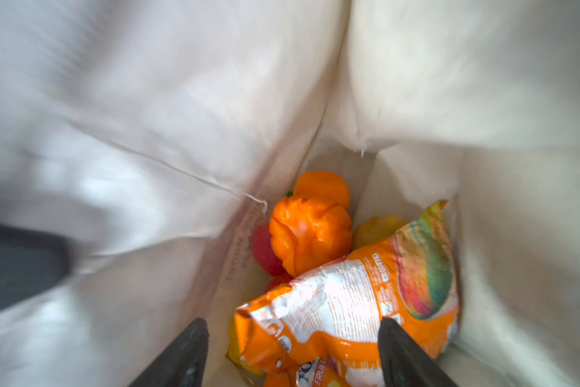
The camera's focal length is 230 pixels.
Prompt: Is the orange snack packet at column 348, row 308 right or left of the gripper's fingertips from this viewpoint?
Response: right

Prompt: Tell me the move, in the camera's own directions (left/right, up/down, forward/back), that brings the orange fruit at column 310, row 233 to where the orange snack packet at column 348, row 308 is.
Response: right: 21 mm, then down: 39 mm, then back: 40 mm

